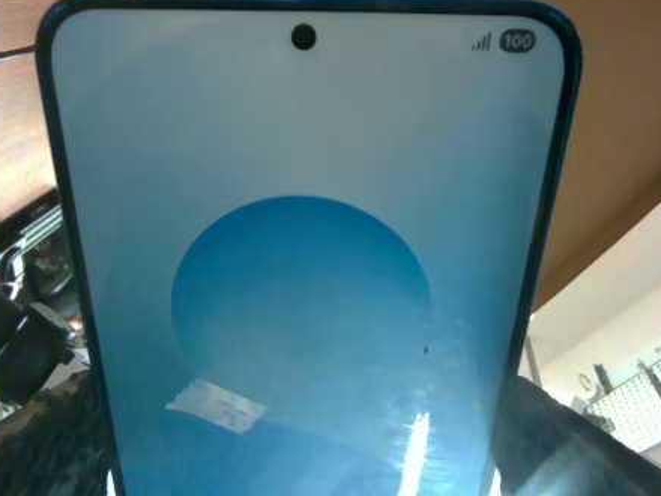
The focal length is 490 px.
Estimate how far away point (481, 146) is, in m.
0.073
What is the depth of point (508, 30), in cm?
6.7
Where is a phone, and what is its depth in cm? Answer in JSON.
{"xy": [310, 140], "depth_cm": 7.3}
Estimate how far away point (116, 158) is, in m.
0.074
